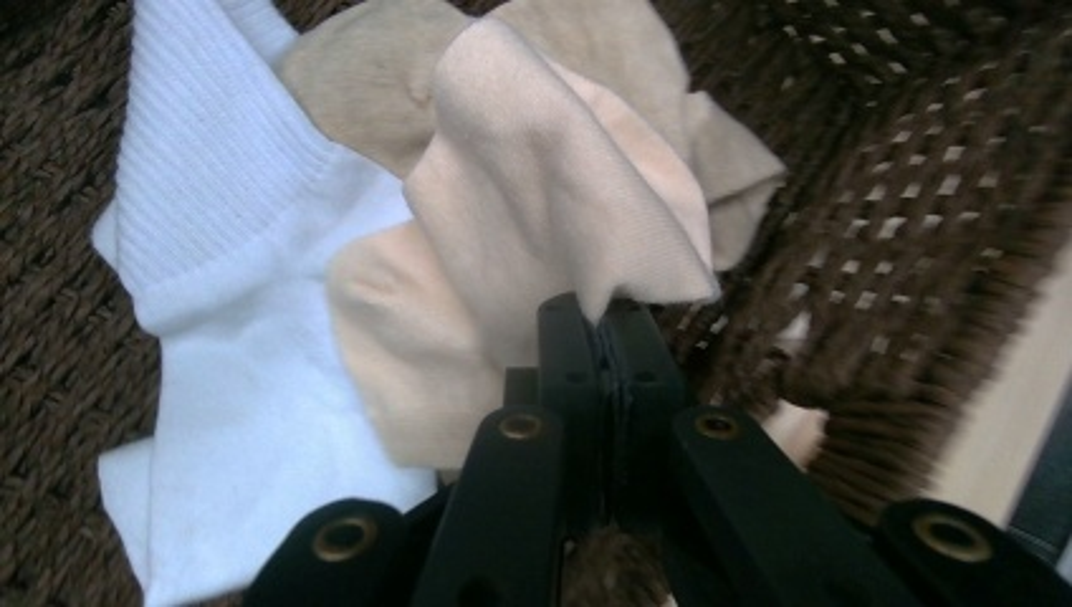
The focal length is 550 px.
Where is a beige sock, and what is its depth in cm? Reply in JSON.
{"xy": [557, 196], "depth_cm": 10.9}
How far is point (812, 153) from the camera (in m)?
0.229
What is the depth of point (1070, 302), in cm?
27.3
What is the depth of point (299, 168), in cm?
15.9
